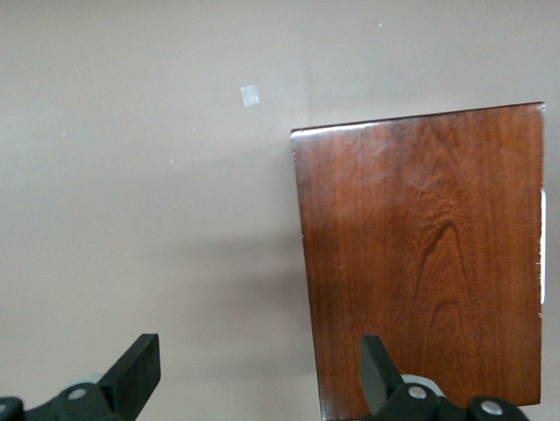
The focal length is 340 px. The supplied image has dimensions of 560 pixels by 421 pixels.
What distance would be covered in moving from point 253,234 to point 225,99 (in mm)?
227

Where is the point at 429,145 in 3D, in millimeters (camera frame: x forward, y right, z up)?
(350, 153, 67)

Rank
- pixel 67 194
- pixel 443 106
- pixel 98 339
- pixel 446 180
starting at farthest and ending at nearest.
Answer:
pixel 98 339, pixel 67 194, pixel 443 106, pixel 446 180

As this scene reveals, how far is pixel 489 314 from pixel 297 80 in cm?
42.0

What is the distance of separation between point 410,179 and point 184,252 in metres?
0.401

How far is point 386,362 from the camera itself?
12.2 cm

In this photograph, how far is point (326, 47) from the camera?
21.16 inches

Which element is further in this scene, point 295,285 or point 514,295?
point 295,285

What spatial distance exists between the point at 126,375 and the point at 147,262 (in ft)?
1.688

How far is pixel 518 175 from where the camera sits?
352 mm

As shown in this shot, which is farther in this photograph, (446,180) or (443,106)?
(443,106)

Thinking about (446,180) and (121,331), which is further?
(121,331)

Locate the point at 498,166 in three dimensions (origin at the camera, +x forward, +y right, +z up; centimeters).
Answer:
(35.1, 22.7, 4.6)

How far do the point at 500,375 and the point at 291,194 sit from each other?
370mm

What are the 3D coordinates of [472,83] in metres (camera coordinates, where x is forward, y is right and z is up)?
(0.537, 0.305, 0.201)

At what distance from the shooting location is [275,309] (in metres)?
0.605

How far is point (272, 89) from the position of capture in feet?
1.804

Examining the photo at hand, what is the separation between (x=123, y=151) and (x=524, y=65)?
25.93 inches

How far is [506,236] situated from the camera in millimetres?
362

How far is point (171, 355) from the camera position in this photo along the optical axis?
0.626 meters

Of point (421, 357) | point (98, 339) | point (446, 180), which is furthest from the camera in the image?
point (98, 339)

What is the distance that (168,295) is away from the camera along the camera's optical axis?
0.609 m

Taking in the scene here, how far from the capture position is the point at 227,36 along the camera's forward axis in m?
0.541
